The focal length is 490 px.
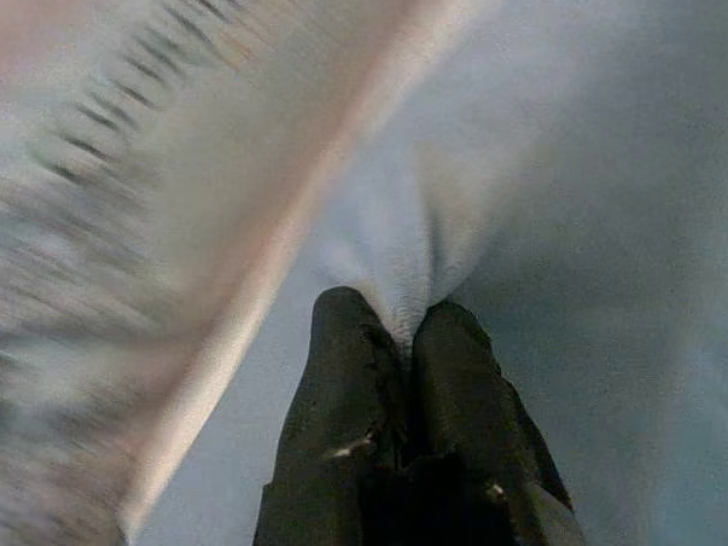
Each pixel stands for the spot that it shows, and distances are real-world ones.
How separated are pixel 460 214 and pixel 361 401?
51mm

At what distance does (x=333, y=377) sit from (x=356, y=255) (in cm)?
3.0

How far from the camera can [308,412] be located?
67 millimetres

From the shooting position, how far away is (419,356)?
7.2cm

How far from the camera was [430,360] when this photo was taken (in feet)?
0.231

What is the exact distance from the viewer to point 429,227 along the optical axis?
95mm

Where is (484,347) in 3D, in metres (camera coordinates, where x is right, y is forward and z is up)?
(0.018, 0.074, -0.011)

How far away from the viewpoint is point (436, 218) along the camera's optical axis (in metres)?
0.098

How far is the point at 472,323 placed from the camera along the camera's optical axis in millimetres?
79

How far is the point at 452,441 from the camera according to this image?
0.061m

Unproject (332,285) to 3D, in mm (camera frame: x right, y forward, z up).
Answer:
(-6, 93, -2)

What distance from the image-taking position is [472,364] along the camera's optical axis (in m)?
0.070

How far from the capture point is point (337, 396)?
0.217 feet

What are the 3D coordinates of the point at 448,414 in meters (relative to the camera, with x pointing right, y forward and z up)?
(0.011, 0.063, -0.018)

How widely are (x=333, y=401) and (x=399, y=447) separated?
10mm
